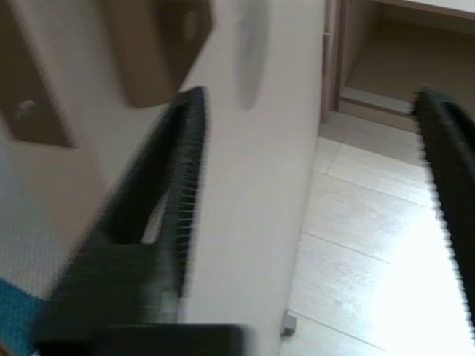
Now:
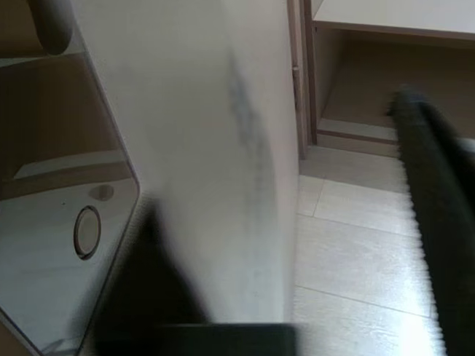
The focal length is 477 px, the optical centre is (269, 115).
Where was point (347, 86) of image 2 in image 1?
[374, 60]
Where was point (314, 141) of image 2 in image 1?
[336, 107]
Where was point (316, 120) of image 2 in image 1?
[340, 87]
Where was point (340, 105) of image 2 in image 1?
[365, 77]
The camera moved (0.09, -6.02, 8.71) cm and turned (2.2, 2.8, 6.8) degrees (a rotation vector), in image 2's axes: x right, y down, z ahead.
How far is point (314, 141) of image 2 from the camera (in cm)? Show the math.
Same point in image 1: (336, 107)
Lens distortion: small
With the camera's turn undone = (336, 107) rotated by (-2.2, -2.8, -6.8) degrees = (312, 119)
Shift in y = 119 − 141 = -22 px
Pixels from centre = 119 − 115 = 4 px
Depth = (focal length × move down − pixels from centre × move ahead) / shift = (477 × (-6.02) − 4 × 8.71) / (-22) = (-2871.54 − 34.84) / (-22) = -2906.38 / (-22) = 132.1 cm
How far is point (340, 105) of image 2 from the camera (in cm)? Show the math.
Same point in image 1: (365, 77)
Lens distortion: small
With the camera's turn undone = (365, 77) rotated by (-2.2, -2.8, -6.8) degrees = (337, 86)
Shift in y = 86 − 105 = -19 px
Pixels from centre = 86 − 115 = -29 px
Depth = (focal length × move down − pixels from centre × move ahead) / shift = (477 × (-6.02) − (-29) × 8.71) / (-19) = (-2871.54 − (-252.59)) / (-19) = -2618.95 / (-19) = 137.8 cm
